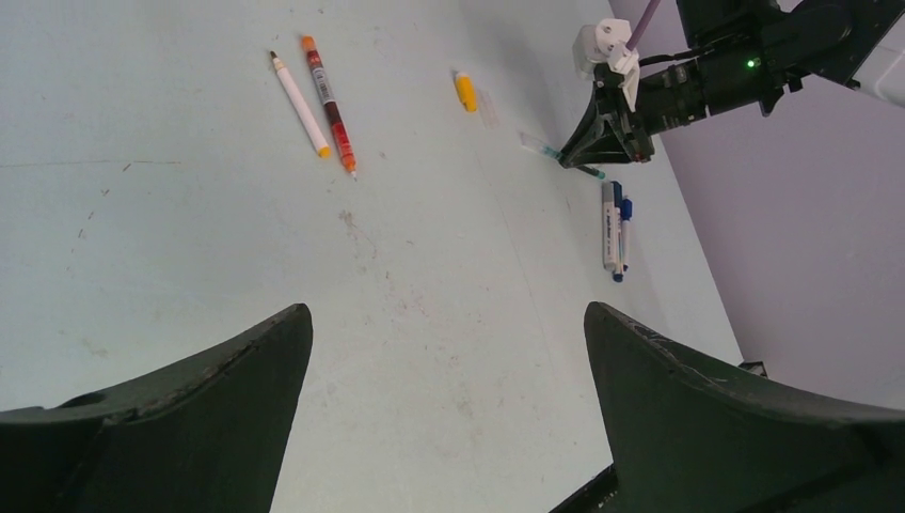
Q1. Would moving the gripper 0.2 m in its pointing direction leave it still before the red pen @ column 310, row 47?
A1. Yes

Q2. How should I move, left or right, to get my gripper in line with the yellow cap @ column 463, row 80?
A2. I'm going with right.

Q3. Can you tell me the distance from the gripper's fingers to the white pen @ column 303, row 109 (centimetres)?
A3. About 25.6 cm from the white pen @ column 303, row 109.

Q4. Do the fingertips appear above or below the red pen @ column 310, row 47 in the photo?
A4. The fingertips appear below the red pen @ column 310, row 47 in the photo.

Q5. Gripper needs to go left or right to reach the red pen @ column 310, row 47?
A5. Left, as far as I can tell.

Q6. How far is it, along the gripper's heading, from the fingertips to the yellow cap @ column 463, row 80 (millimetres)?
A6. About 351 mm, forward only.

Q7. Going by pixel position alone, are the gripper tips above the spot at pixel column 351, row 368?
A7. Yes.

